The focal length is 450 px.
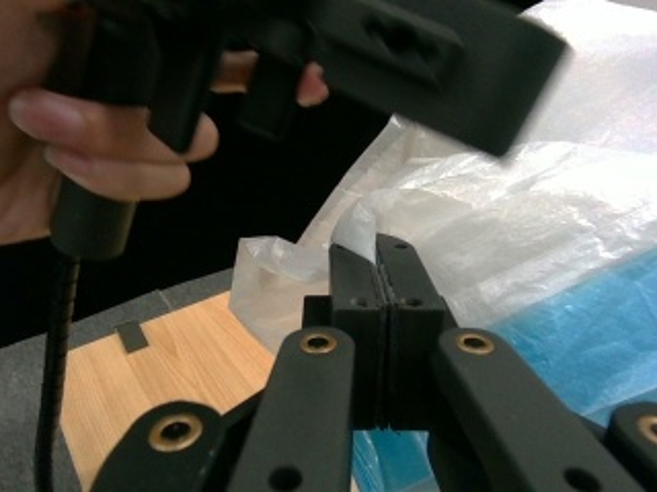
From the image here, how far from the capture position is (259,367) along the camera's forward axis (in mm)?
409

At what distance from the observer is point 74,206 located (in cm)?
14.9

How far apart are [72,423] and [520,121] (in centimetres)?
39.9

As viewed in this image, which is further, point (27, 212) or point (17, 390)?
point (17, 390)

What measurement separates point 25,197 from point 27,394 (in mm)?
1310

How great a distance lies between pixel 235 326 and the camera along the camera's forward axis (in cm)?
46.0

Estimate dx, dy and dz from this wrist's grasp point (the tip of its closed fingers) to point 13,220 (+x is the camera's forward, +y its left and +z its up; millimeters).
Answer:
(42, 119, 15)

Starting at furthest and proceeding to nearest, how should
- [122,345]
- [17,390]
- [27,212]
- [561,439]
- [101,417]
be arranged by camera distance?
[17,390]
[122,345]
[101,417]
[27,212]
[561,439]

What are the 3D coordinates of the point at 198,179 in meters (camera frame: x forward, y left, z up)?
(1.263, 0.368, 0.189)

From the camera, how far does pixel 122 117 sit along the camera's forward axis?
133mm

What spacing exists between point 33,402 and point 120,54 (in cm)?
133.1

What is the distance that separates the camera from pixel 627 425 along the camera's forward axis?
2.11 inches

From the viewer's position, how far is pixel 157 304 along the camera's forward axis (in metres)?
1.377

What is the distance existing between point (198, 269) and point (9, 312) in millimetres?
506

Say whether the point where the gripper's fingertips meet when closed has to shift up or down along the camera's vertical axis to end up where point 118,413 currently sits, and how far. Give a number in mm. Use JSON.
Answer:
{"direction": "down", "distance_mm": 130}

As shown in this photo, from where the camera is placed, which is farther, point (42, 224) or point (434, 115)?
point (42, 224)

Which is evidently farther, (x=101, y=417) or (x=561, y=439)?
(x=101, y=417)

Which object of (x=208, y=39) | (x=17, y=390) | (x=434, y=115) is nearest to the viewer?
(x=434, y=115)

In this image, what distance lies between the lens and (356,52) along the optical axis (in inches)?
3.04

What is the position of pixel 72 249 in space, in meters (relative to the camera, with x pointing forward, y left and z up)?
(0.154, 0.089, -0.001)

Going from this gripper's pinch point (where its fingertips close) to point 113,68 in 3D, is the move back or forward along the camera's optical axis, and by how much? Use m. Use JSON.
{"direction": "forward", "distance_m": 0.024}

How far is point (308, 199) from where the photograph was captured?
1.542 metres

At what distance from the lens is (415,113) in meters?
0.078

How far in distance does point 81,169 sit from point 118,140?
1.5cm

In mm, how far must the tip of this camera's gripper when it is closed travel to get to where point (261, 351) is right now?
336

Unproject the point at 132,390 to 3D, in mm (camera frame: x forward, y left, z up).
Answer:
(384, 169, -125)

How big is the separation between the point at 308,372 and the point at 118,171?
10.7 centimetres
